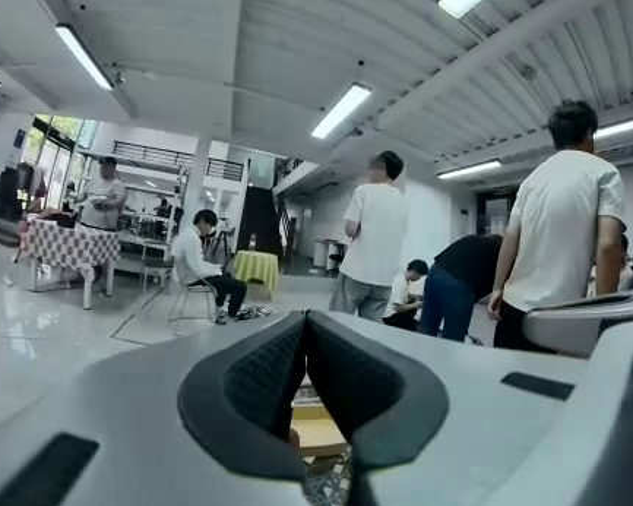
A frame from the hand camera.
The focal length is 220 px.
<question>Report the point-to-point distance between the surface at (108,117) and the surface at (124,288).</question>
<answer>310 cm</answer>
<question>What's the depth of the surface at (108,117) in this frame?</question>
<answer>247 cm</answer>
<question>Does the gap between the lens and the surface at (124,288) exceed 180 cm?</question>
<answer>yes</answer>
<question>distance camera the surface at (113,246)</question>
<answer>190 cm</answer>
